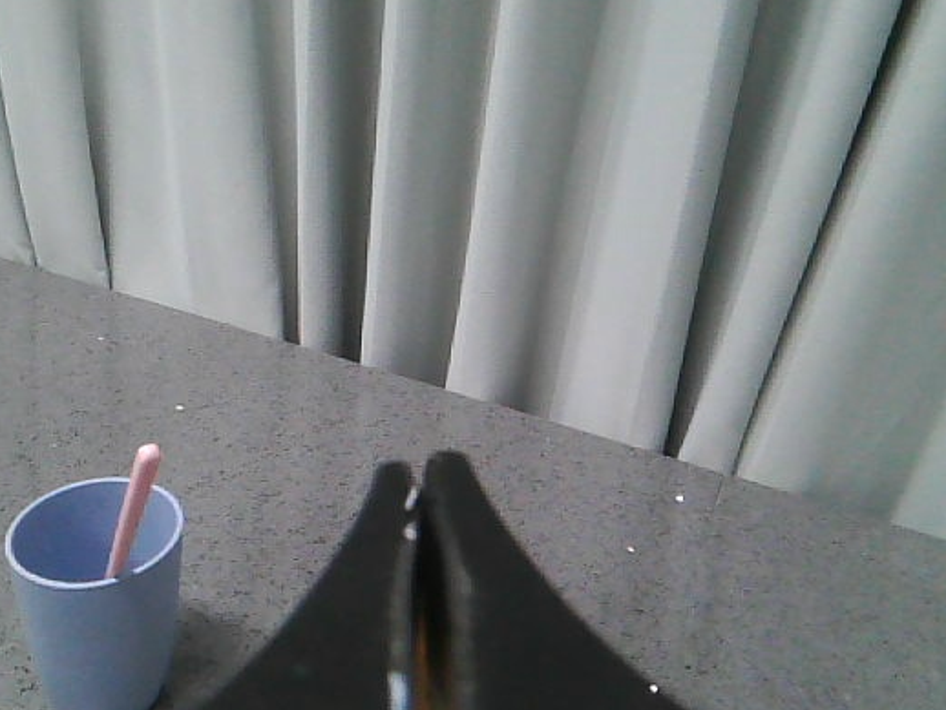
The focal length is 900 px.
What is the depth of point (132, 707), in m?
0.438
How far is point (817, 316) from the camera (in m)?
0.624
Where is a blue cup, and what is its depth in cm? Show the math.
Location: (99, 634)
Edges: (19, 605), (178, 605)
Size in the image = 178 - 19 = 159 px
Actual size ≈ 7.0 cm
Distance = focal length * actual size / size in the image = 900 * 7.0 / 159 = 39.6 cm
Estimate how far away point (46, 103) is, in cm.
82.9
